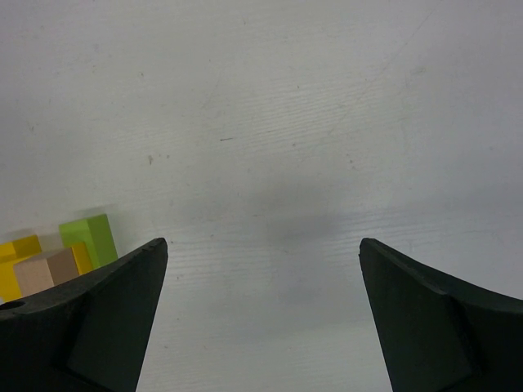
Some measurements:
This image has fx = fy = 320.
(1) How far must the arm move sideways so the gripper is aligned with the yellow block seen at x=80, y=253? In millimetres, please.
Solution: left by 134 millimetres
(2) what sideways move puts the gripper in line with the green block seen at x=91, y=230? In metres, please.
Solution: left by 0.130 metres
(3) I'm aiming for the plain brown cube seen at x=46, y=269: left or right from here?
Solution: left
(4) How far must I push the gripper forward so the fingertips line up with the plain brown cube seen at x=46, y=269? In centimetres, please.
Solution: roughly 1.5 centimetres
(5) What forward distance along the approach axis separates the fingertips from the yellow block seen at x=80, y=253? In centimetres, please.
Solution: roughly 3.6 centimetres
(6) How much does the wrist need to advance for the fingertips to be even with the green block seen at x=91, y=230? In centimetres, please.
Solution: roughly 5.3 centimetres
